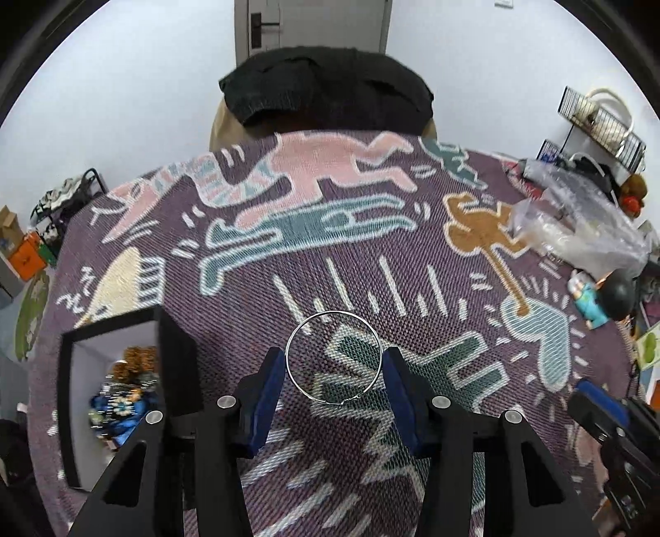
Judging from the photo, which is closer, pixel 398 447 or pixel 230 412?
pixel 230 412

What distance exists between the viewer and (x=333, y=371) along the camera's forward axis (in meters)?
0.17

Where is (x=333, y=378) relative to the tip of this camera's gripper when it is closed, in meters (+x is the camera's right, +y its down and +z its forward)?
(0.001, 0.028, 0.038)

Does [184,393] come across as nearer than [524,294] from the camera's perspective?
Yes

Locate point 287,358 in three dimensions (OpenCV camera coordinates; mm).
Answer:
(-32, 51, 174)

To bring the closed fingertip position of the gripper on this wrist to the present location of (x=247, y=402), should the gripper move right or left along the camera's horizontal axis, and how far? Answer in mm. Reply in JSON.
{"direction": "left", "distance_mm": 30}

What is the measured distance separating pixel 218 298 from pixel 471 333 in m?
0.22

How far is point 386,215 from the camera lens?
0.27 m

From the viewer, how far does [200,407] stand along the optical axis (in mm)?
142

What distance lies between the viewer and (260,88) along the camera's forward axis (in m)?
0.37

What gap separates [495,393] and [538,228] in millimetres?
222

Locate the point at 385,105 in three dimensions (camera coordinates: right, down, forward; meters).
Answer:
(0.110, -0.381, 0.424)

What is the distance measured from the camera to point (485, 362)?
0.18 metres

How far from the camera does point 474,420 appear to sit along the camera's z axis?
6.7 cm

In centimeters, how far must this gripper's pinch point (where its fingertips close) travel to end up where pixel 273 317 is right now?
7.7

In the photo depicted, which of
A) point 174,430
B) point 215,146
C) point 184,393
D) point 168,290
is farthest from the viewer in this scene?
point 215,146

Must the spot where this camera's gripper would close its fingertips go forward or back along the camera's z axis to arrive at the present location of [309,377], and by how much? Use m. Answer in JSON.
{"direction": "forward", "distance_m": 0.037}

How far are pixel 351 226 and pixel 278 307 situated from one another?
0.11 metres

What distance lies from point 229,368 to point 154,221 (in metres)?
0.22

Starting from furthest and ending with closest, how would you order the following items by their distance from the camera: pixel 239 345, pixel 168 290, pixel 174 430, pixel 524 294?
pixel 524 294 → pixel 168 290 → pixel 239 345 → pixel 174 430

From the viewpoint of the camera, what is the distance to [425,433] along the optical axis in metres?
0.07

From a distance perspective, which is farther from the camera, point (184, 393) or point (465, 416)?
point (184, 393)

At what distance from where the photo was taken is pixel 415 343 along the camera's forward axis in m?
0.19

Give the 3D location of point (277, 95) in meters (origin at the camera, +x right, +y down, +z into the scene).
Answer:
(-0.104, -0.366, 0.375)

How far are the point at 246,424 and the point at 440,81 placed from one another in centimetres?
136.7

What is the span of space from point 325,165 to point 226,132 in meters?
0.27

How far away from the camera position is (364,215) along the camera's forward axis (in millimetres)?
264
